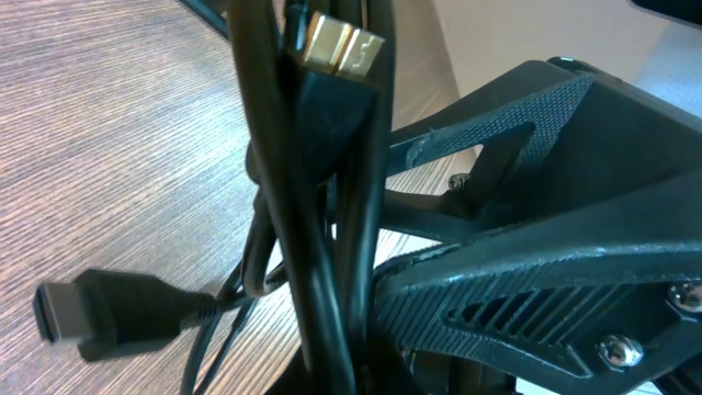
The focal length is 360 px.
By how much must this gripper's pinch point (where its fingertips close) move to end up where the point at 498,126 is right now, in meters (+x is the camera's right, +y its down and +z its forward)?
(0.041, -0.053, 0.003)

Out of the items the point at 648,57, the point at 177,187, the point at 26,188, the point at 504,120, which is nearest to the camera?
the point at 504,120

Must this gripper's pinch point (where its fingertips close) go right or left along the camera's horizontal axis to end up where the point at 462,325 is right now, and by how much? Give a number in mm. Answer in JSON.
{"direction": "right", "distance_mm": 24}

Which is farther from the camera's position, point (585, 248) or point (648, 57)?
point (648, 57)

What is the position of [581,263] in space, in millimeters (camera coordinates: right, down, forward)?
(40, 12, 62)

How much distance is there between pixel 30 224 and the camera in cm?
20.5

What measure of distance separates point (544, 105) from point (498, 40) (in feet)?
2.37

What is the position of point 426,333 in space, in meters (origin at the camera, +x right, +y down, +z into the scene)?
(0.015, 0.028, 0.074)

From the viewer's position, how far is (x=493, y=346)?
79 millimetres

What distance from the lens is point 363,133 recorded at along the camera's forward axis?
0.227ft

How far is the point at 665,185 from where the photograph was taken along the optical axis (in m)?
0.07

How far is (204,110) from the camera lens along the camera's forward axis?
11.78 inches

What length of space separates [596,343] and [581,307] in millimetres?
15

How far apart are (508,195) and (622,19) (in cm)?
70.4

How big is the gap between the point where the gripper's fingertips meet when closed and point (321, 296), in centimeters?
4.0

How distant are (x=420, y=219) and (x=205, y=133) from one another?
0.796ft

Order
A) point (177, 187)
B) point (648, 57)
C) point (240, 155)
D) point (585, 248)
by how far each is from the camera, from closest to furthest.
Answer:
point (585, 248)
point (177, 187)
point (240, 155)
point (648, 57)

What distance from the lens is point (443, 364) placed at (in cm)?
44.5

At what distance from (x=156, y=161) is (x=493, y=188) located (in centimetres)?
24.4

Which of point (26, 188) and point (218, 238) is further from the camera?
point (218, 238)

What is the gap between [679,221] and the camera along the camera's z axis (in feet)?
0.20

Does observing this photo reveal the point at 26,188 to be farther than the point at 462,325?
Yes

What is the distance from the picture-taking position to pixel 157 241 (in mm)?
261

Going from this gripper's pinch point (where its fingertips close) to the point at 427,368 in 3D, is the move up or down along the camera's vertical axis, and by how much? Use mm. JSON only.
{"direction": "down", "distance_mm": 185}

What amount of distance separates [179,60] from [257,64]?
10.57 inches

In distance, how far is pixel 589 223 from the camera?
0.06m

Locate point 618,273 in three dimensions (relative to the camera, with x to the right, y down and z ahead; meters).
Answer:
(0.048, 0.014, 0.064)
